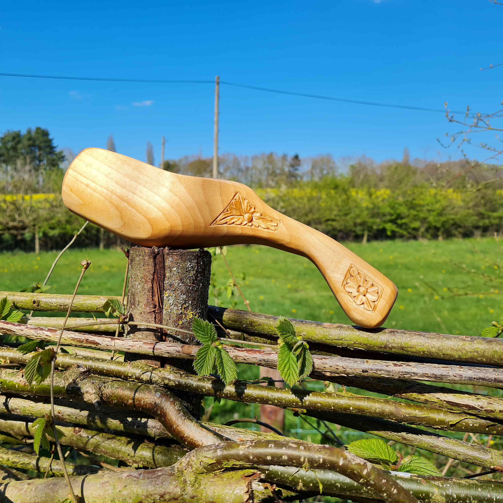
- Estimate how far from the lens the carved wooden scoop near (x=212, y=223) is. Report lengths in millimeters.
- 362 mm
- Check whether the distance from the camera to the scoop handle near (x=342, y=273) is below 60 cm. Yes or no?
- Yes
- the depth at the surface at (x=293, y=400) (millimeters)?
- 350 mm
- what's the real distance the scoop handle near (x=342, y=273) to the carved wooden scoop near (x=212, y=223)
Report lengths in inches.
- 4.1 in
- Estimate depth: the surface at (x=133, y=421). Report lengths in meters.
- 0.381 m
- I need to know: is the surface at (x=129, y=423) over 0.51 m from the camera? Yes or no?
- No
